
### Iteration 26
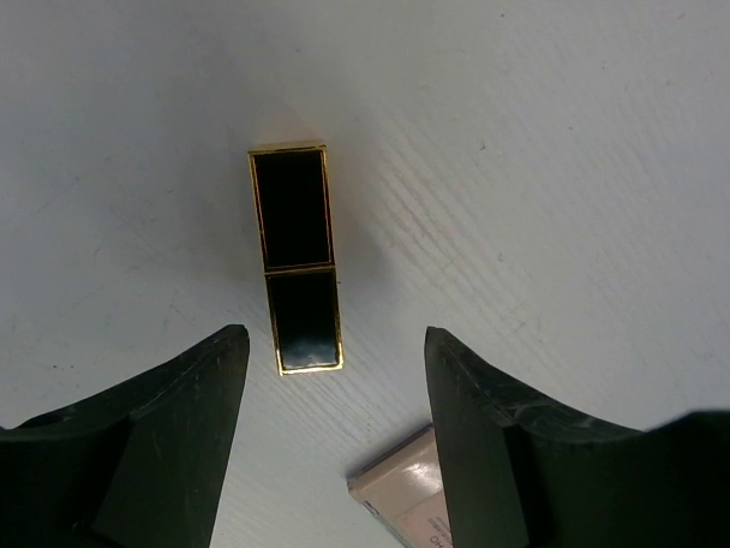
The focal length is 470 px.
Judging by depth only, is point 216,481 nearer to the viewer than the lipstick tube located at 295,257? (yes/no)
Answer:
yes
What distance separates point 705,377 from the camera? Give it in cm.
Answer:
21.1 centimetres
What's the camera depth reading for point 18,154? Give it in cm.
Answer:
14.4 centimetres
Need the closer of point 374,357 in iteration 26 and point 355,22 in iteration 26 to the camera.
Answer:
point 355,22 in iteration 26

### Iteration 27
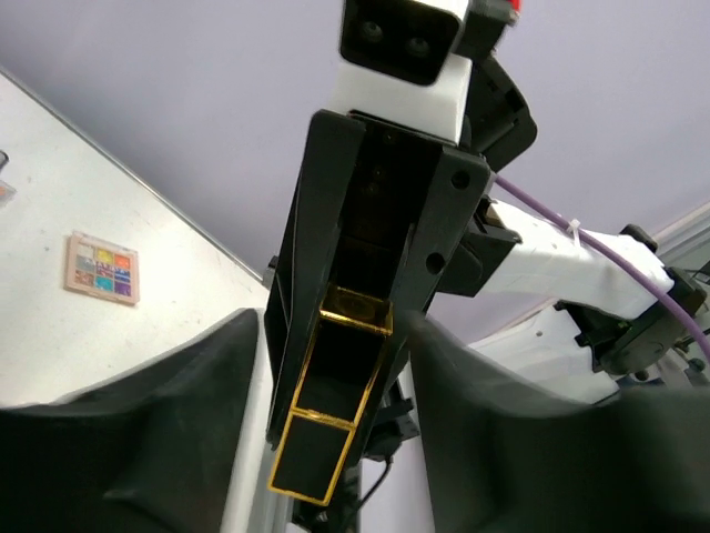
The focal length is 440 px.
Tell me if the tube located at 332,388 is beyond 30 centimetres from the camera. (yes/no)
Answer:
no
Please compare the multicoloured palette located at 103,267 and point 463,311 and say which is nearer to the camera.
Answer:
the multicoloured palette located at 103,267
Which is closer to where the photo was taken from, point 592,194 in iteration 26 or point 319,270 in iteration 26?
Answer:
point 319,270 in iteration 26
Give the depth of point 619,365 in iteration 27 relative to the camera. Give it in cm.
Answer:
41.5 centimetres
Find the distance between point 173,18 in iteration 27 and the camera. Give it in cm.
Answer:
54.7 centimetres
